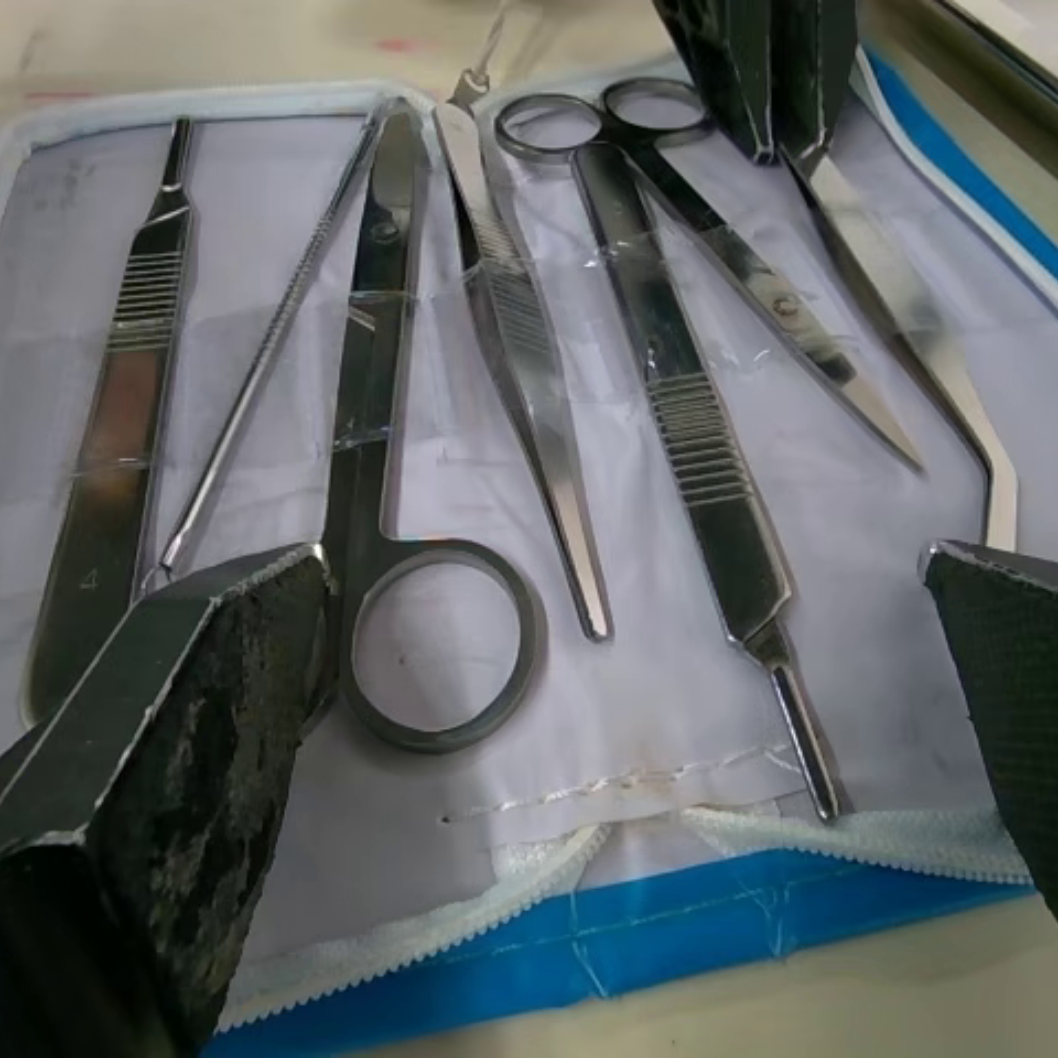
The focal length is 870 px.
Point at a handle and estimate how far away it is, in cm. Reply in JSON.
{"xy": [393, 560], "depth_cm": 10.7}
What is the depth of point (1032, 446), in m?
0.114
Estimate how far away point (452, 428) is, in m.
0.119
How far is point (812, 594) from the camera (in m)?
0.103
